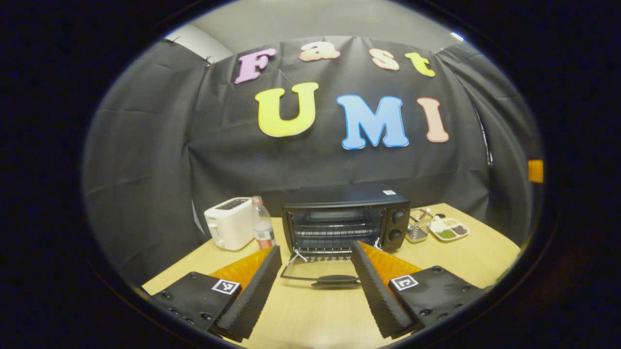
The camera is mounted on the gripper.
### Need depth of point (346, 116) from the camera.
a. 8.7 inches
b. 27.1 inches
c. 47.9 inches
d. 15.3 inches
b

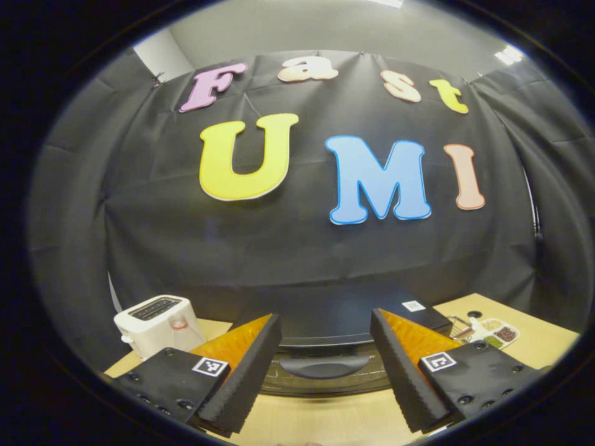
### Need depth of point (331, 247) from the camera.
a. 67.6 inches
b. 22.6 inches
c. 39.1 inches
b

